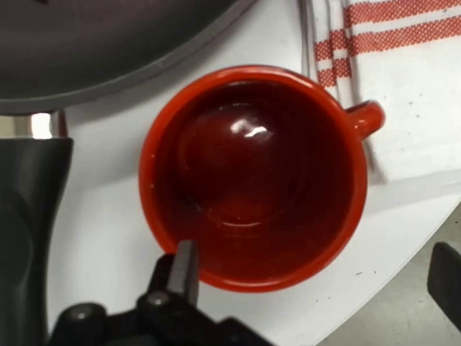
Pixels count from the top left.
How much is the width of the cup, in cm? 9.0
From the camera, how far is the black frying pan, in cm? 22.3
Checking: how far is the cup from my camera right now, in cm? 24.1
